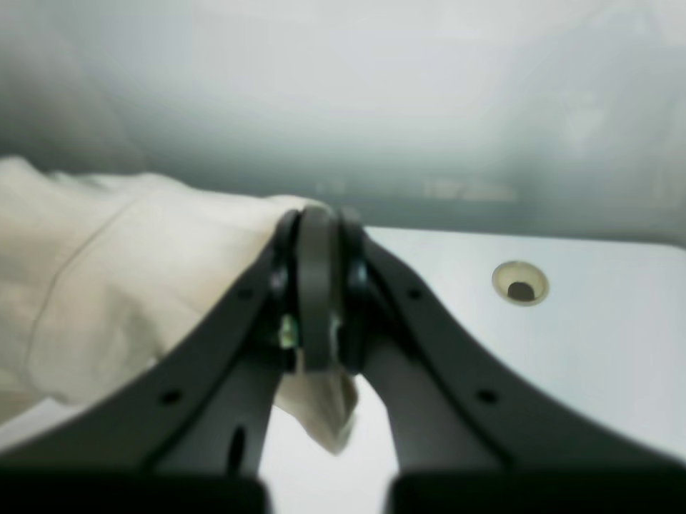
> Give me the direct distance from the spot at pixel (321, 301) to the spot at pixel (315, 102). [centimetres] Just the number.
48.0
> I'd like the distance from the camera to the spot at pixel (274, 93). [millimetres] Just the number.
521
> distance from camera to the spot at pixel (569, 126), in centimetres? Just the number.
49.7
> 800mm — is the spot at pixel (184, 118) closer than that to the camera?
Yep.
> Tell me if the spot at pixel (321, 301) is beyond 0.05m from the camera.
Yep.
